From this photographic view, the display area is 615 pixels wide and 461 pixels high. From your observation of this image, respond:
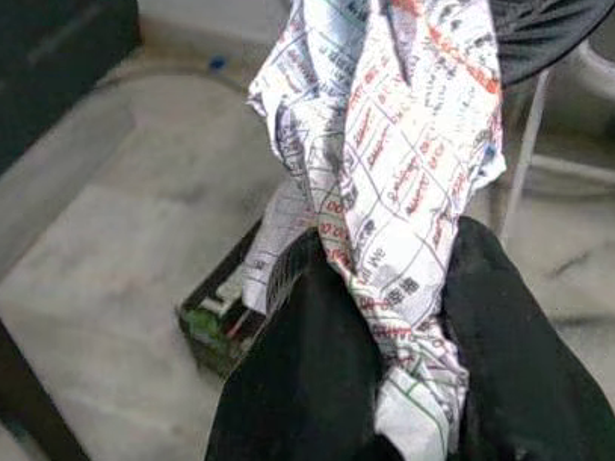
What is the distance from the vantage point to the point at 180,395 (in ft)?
2.88

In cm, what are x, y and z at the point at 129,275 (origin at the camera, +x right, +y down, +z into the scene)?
(-28.3, 7.2, 100.0)

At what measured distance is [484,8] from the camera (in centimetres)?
8.2

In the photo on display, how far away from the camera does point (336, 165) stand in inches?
2.74

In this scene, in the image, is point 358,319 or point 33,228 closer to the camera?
point 358,319

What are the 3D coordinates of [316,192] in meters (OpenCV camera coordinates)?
(0.001, -0.004, 0.069)

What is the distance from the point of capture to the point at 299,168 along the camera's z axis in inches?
2.84

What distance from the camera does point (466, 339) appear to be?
6.0 centimetres

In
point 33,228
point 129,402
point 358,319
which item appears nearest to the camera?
point 358,319

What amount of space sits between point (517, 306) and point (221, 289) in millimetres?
780

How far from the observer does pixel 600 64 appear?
2.593ft

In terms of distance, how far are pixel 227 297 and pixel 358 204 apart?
766 millimetres

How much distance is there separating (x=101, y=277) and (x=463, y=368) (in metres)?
1.00

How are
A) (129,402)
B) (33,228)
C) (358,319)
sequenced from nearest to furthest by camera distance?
(358,319), (129,402), (33,228)

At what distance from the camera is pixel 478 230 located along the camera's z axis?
0.07m

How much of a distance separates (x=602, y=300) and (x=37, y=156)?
40.73 inches

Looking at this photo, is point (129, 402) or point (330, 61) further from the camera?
point (129, 402)

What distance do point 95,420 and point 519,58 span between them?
0.73m

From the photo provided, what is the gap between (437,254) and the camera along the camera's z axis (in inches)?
2.60

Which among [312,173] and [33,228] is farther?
[33,228]

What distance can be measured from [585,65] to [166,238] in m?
0.70

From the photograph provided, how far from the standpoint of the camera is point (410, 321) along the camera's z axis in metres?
0.06

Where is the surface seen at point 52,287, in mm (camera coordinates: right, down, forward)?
(-398, 90, 989)
